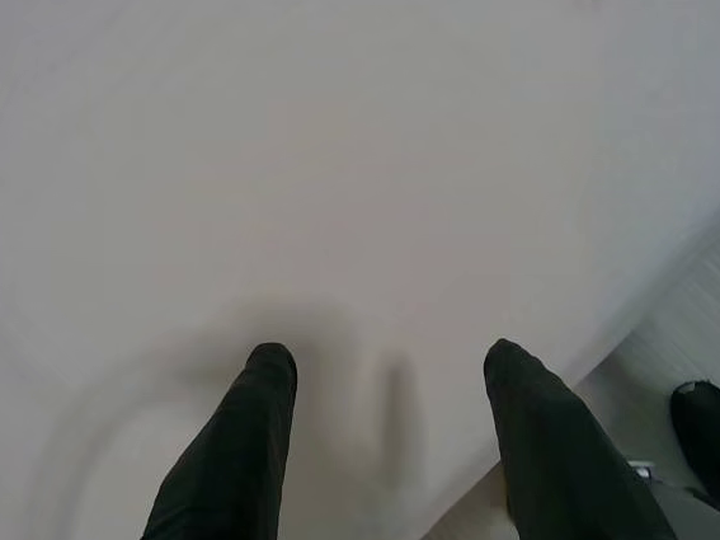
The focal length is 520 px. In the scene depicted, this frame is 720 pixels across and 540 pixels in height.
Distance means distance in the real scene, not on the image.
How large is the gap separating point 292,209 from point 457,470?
0.391 feet

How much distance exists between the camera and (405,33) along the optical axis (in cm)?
21.7

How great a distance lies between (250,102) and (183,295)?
0.286 feet

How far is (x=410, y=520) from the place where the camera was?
18.9 cm

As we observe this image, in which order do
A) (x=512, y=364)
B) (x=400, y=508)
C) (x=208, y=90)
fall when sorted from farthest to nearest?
(x=208, y=90), (x=400, y=508), (x=512, y=364)

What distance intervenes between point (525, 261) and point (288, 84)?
12.2 centimetres

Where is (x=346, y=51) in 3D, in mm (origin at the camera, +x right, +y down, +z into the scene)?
(-6, -92, 220)

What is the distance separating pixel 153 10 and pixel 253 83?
0.214ft

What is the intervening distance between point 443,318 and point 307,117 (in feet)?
0.33

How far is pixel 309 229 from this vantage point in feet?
0.68

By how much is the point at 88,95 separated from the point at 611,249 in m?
0.24

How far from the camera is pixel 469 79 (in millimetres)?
209

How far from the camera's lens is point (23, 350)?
0.735 feet

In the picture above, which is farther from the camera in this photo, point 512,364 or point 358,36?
point 358,36

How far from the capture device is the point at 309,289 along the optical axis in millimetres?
204

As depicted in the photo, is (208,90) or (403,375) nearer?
(403,375)

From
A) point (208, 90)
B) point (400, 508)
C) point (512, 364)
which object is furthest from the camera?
point (208, 90)

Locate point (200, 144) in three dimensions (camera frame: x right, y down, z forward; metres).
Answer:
(-0.069, -0.054, 0.225)

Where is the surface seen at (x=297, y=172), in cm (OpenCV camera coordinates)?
(-2.6, -4.0, 21.4)

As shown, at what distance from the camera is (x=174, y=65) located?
233 mm

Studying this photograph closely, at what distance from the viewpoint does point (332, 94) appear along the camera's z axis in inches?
8.56

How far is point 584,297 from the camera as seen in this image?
0.630 ft
